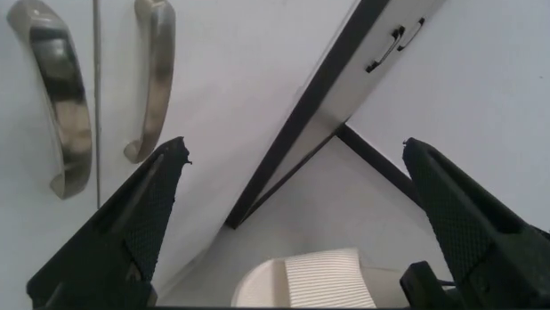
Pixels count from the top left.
Distance of the spot at (451, 79) from the lens (m)? Use a full sentence.
The spot at (451, 79) lies at roughly 0.955 metres from the camera.
Tell me the distance from the viewpoint to the spot at (439, 20). Answer in m. Use a full sentence.
Measured from the camera, the spot at (439, 20) is 0.897 metres away.
So which is further, the spot at (234, 277) or the spot at (303, 216)? Use a full sentence.
Ranking the spot at (234, 277) and the spot at (303, 216) by depth, the farther comes out as the spot at (303, 216).
